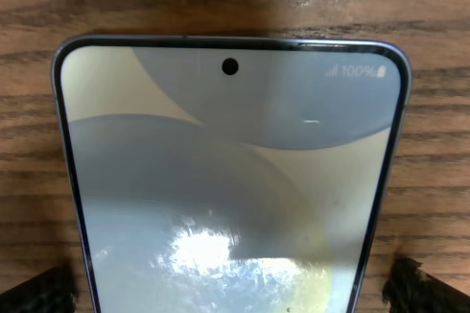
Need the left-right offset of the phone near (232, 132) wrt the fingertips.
My estimate is 0.003 metres right.
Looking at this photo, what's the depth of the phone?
Approximately 0.077 metres.
